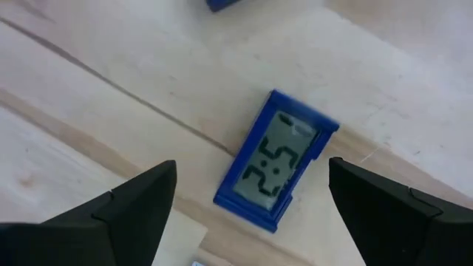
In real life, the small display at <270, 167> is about 4.8 centimetres long.
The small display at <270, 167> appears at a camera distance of 12.3 centimetres.
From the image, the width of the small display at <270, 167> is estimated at 2.3 centimetres.
